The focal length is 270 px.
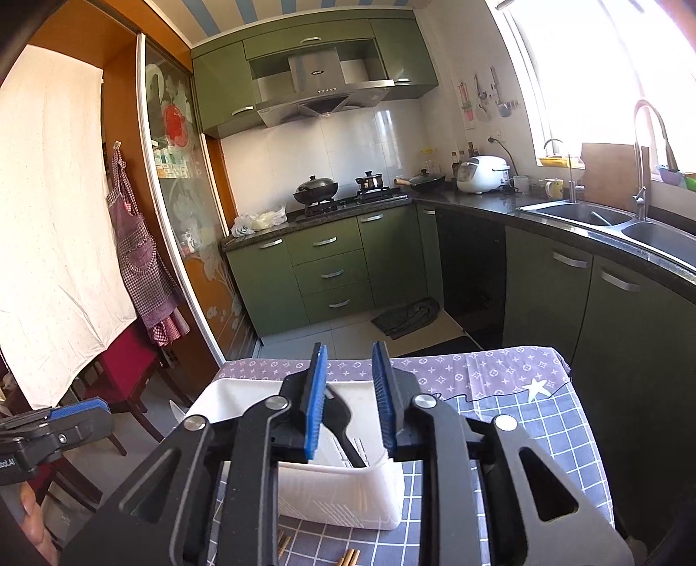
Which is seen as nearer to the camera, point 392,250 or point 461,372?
point 461,372

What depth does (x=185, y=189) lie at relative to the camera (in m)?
1.218

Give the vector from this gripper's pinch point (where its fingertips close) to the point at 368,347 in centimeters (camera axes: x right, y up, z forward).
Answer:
(14.0, -33.1, 149.7)

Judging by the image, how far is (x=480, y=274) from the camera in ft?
3.585

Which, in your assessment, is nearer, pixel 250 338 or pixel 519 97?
pixel 519 97

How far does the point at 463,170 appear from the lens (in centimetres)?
132.0

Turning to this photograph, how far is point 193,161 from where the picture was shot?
4.404 feet

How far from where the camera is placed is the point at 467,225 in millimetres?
1078

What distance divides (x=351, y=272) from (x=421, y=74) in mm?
1564

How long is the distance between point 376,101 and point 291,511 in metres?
2.262

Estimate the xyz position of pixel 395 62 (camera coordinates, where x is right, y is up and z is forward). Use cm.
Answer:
(35.5, 159.8, 138.5)

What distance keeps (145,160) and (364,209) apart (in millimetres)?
1252

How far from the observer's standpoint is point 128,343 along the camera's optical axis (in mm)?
978

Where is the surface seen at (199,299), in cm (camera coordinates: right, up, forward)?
(-72.3, -6.0, 118.1)

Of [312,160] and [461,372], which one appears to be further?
[312,160]

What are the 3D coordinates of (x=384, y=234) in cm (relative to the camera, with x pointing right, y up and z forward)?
(24.5, 34.1, 167.6)

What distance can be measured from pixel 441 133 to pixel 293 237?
1.403m

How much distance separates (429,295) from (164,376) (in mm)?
1839

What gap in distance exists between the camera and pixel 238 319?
163.6 cm

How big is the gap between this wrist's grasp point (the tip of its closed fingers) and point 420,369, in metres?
0.274

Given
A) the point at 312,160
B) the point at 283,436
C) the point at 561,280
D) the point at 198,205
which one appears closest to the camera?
the point at 283,436

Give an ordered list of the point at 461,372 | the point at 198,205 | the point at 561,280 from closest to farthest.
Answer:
the point at 461,372
the point at 561,280
the point at 198,205

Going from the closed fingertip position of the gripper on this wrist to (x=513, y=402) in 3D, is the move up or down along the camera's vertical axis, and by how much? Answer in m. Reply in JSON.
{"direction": "down", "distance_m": 0.104}

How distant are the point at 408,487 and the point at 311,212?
1.769 metres

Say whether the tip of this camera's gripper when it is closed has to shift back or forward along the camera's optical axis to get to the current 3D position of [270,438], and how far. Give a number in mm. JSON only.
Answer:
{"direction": "back", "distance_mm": 65}

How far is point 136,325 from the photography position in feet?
3.524

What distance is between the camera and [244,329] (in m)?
1.694
